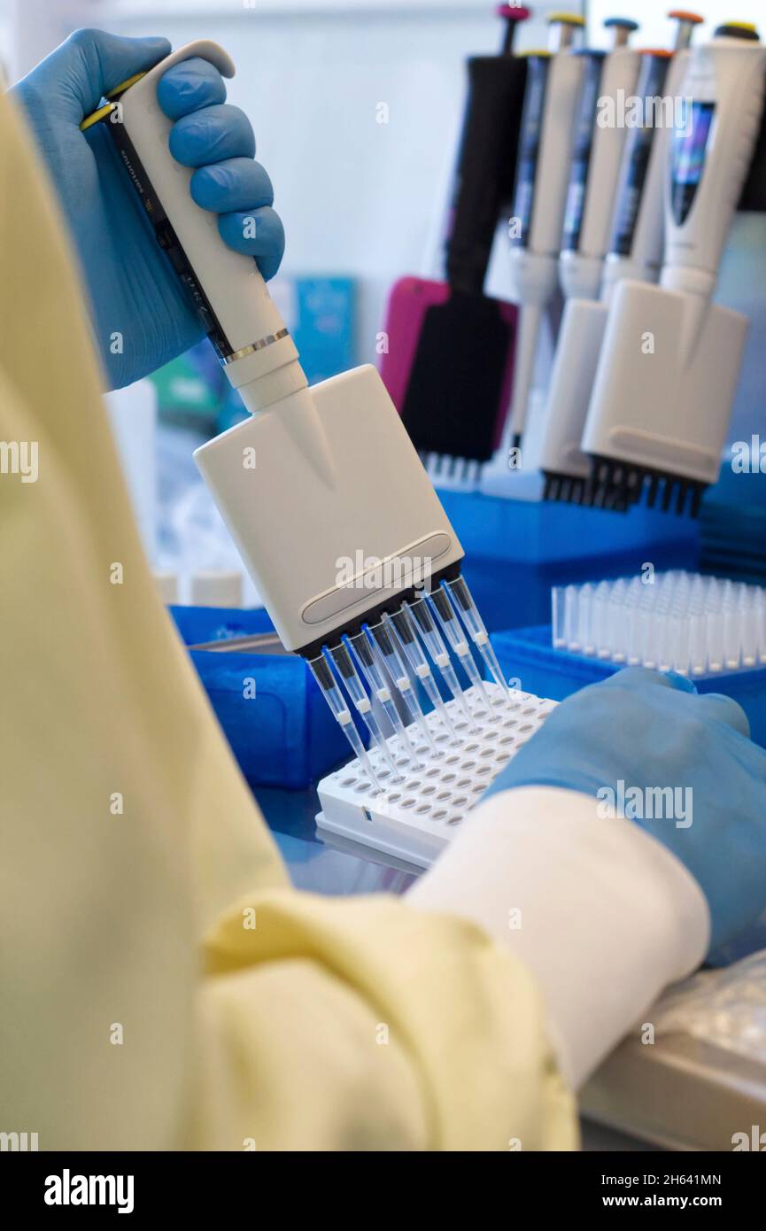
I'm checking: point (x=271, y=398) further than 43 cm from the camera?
Yes

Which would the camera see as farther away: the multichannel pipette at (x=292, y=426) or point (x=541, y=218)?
Point (x=541, y=218)

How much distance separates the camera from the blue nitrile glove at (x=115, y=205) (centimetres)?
About 83.9 cm

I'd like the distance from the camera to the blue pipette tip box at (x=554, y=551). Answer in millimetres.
About 1046 mm

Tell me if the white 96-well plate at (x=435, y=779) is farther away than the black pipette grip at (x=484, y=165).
No

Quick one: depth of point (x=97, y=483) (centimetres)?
About 51.0 cm

